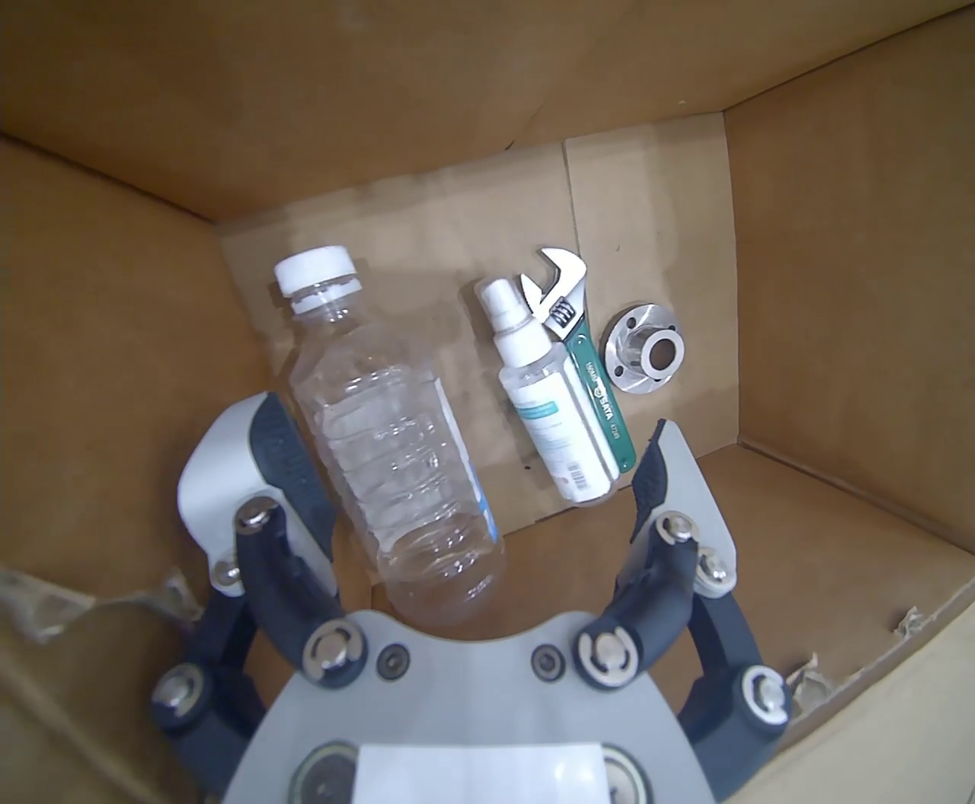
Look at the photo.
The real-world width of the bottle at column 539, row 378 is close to 37 mm.
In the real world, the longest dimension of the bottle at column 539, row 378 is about 135 mm.
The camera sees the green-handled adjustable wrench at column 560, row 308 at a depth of 188 mm.
